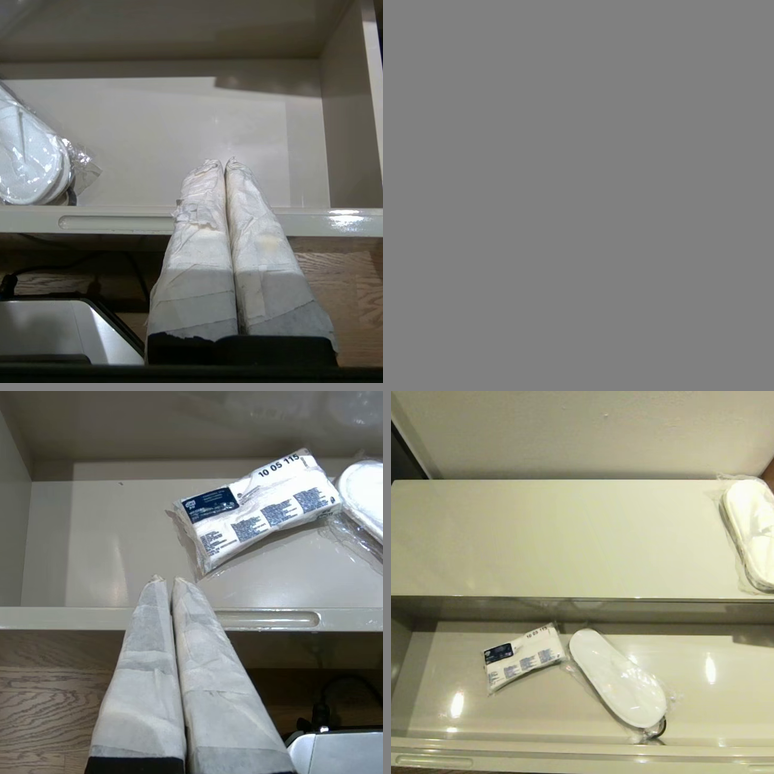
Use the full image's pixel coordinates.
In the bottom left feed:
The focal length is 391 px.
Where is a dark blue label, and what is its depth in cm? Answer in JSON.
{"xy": [210, 505], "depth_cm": 52.3}
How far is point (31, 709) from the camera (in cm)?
87.6
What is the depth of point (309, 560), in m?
0.532
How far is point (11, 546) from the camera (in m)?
0.499
